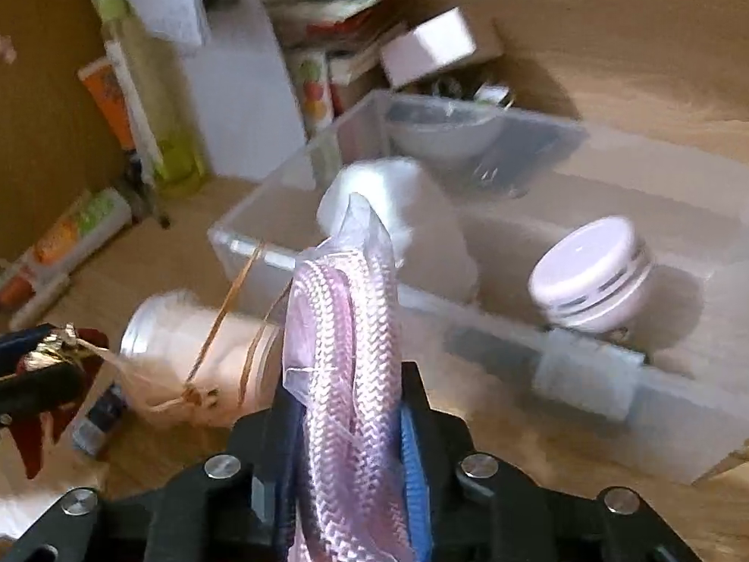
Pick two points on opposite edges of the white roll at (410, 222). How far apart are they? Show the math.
Real size: about 8.2 cm
Edge pixels: (336, 176), (477, 265)
Size in the image = sqrt((477 - 336)^2 + (265 - 176)^2) = 167 px
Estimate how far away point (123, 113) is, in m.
0.417
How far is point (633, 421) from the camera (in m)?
0.145
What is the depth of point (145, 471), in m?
0.214
